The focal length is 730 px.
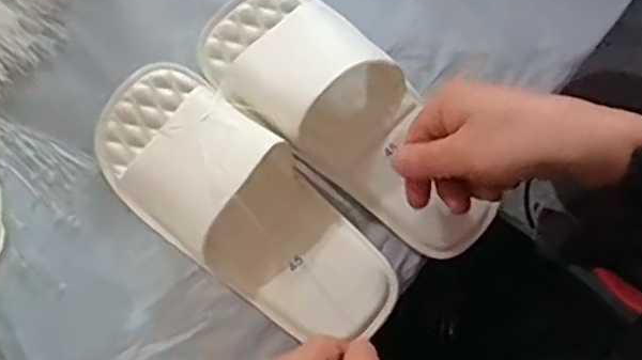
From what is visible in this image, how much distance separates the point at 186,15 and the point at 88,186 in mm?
144

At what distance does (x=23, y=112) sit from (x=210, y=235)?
0.160 metres

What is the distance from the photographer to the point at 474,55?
534 mm

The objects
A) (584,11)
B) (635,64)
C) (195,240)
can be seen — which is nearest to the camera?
(195,240)

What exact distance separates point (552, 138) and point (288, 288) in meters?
0.193

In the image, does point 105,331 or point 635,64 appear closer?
point 105,331

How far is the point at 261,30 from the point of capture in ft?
1.705

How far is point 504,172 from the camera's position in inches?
16.18

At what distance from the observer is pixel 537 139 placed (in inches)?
15.67

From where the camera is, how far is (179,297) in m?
0.487

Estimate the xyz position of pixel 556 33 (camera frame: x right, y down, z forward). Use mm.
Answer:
(176, -109, 542)

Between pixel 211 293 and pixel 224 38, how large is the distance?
179mm

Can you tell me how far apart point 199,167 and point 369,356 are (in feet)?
0.529

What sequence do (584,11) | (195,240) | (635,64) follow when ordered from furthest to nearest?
(635,64)
(584,11)
(195,240)

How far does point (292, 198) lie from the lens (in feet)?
1.605

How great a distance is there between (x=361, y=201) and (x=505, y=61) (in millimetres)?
156

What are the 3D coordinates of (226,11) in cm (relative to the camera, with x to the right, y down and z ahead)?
(-6.8, -12.1, 52.3)

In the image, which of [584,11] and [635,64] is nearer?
[584,11]

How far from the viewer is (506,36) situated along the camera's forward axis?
546 millimetres

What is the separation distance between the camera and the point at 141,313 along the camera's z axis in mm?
484

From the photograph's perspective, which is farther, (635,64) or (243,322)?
(635,64)

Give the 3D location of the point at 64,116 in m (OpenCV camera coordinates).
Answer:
(-0.180, -0.044, 0.511)

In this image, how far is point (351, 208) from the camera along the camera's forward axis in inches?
19.62
